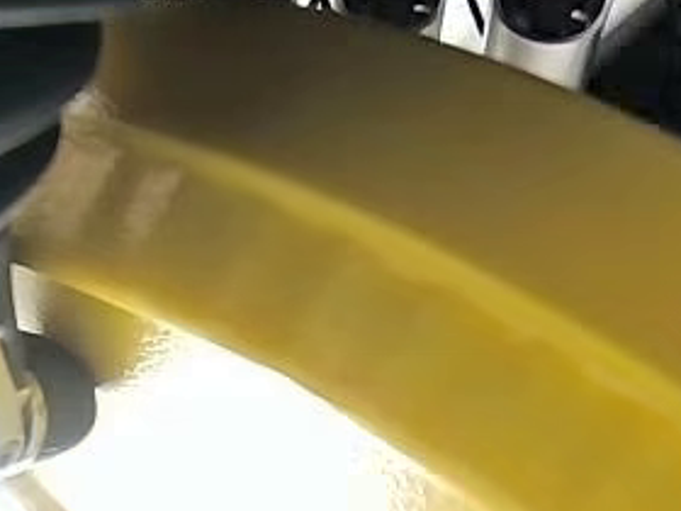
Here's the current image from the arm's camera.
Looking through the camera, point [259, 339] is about 8.1 centimeters away.
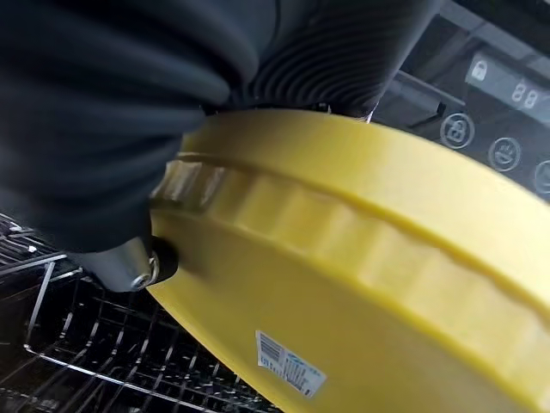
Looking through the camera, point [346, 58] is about 6.2 centimeters away.
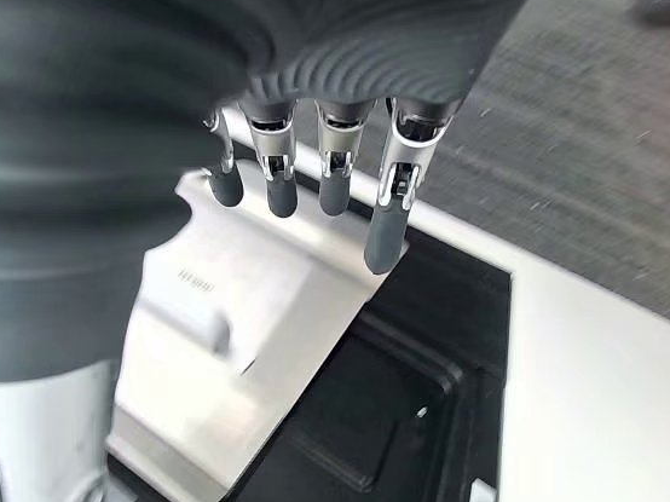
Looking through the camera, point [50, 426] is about 6.0 centimeters away.
